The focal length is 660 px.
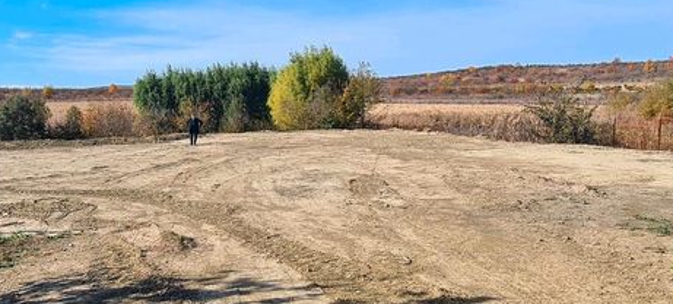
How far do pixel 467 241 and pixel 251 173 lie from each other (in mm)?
9538

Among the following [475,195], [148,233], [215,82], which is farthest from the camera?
[215,82]

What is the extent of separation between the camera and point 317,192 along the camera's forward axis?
49.2 ft

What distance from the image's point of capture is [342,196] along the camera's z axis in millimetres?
14363

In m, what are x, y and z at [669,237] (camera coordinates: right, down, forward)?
(4.60, 1.21, 10.23)

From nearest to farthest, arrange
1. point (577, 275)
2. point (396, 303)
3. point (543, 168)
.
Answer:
point (396, 303) < point (577, 275) < point (543, 168)

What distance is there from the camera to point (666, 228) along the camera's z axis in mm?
10850

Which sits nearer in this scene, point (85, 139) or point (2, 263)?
point (2, 263)

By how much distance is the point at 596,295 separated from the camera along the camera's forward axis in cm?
723

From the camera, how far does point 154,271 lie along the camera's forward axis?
8.10 metres

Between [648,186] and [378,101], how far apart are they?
2512 cm

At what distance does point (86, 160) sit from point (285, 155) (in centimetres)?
719

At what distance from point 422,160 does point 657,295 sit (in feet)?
46.8

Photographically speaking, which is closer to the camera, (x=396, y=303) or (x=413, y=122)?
(x=396, y=303)

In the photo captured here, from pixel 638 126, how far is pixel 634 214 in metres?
16.5

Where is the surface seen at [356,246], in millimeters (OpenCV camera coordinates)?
(252, 1346, 9589)

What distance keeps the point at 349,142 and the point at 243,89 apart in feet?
51.7

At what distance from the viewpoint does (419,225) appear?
11205mm

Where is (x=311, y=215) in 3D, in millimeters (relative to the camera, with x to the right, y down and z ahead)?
(-493, 1163, 12141)

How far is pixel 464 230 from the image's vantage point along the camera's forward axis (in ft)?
35.5

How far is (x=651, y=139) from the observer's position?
2671cm

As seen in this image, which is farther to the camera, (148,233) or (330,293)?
(148,233)

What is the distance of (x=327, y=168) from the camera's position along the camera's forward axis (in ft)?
63.0
